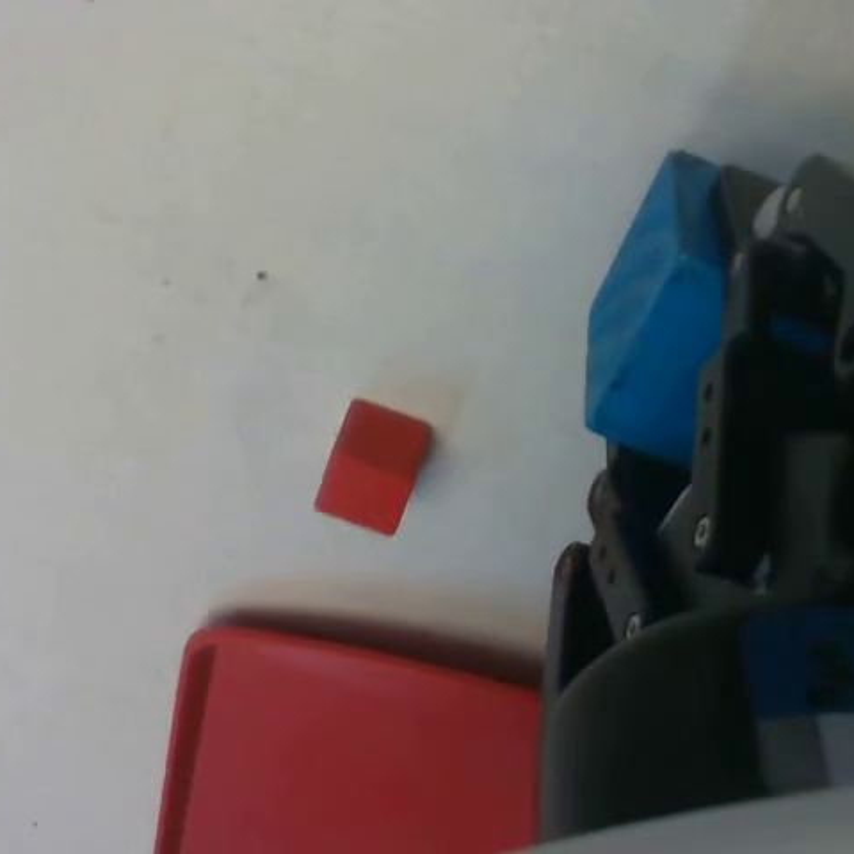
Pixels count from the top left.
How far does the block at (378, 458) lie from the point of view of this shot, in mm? 350 millimetres
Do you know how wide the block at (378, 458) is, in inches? 1.1 inches
